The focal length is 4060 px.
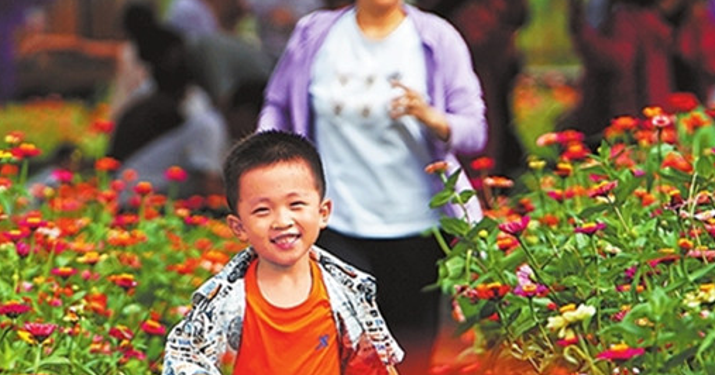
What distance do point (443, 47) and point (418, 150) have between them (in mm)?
295

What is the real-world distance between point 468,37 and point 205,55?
180 inches

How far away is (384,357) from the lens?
26.8 ft

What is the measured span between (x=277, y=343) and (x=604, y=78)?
36.9 ft

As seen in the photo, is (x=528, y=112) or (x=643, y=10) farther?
(x=528, y=112)

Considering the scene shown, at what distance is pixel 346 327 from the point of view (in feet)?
26.6

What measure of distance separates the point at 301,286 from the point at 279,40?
17.4 metres

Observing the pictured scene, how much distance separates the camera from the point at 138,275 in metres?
11.5

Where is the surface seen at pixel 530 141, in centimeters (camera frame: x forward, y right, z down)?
(2758, 118, -31)

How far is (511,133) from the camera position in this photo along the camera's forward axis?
2017 cm

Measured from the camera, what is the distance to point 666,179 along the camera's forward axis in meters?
9.57

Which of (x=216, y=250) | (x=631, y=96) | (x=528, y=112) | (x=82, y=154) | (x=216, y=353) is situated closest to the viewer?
(x=216, y=353)

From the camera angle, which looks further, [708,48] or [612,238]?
[708,48]

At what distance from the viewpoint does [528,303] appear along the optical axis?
8.52 meters

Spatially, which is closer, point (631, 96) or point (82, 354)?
point (82, 354)

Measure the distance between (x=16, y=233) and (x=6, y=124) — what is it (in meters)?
20.0

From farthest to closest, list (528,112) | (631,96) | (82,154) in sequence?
1. (528,112)
2. (82,154)
3. (631,96)

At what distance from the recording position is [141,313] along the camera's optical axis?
10.7 m

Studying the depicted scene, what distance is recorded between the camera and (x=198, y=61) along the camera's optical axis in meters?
22.8

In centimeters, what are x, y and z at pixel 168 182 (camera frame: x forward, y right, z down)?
(1665, -78, -2)

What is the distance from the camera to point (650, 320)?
23.9 feet

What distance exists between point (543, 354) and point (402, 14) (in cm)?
234

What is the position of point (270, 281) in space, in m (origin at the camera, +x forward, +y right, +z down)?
(8.03, -0.17, 0.19)
